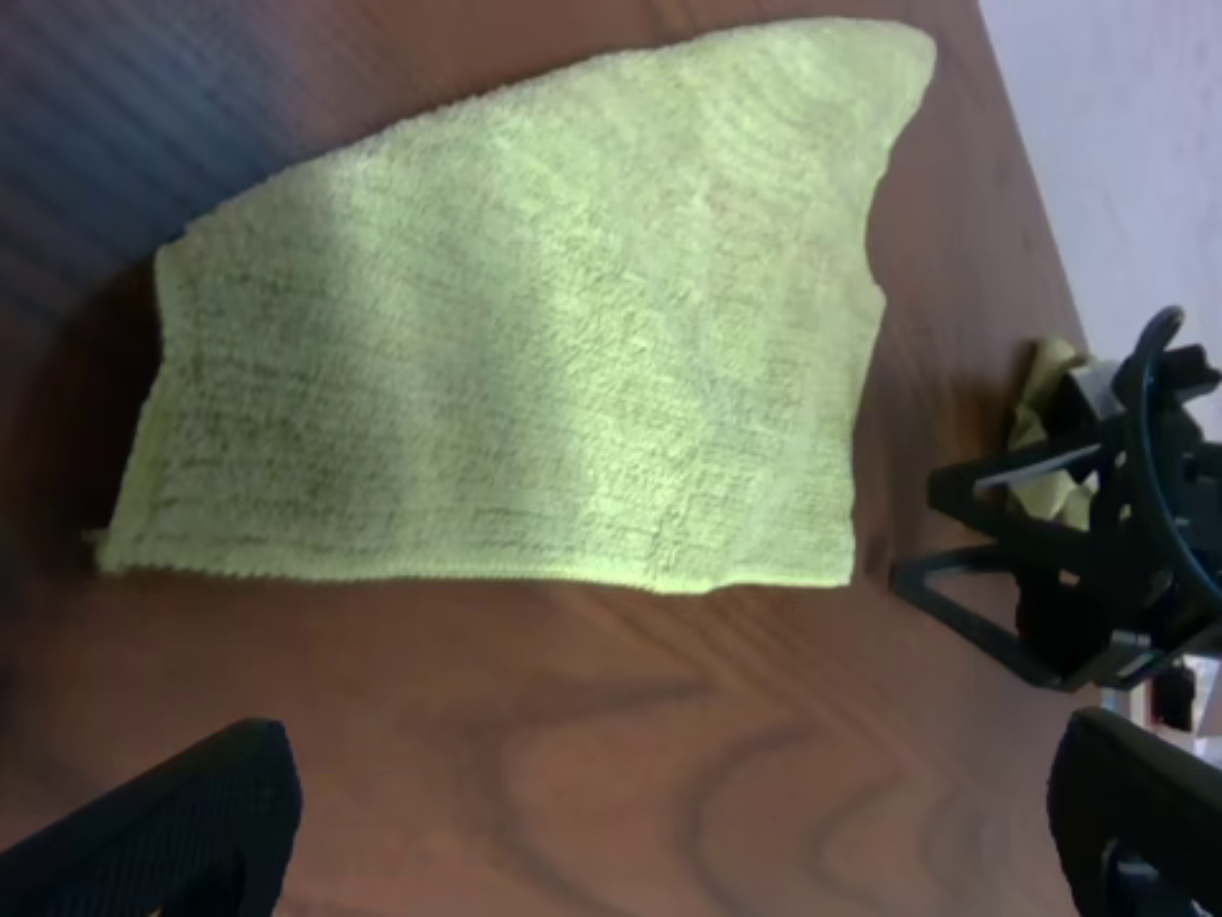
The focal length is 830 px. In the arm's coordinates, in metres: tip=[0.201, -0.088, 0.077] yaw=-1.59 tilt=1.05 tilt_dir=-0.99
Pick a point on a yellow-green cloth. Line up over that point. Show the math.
Yellow-green cloth: at (518, 322)
Where the gripper would land: (234, 661)
Error right in the picture: about 0.055 m
Error up in the picture: about 0.070 m
Picture right, in the arm's axes = (cos(yaw), sin(yaw)) = (cos(-1.59), sin(-1.59)) = (-0.019, -1.000)
Picture up, in the arm's axes = (-sin(yaw), cos(yaw)) = (1.000, -0.019)
Move = error right * picture right + error up * picture up = 0.055 * (-0.019, -1.000) + 0.070 * (1.000, -0.019) = (0.069, -0.056) m
Goal = tip + move = (0.201, -0.088) + (0.069, -0.056) = (0.270, -0.144) m
Length of the move = sqrt(0.069^2 + (-0.056)^2) = 0.089 m
Lined up already (within 0.02 m)? 0.089 >= 0.02, so no
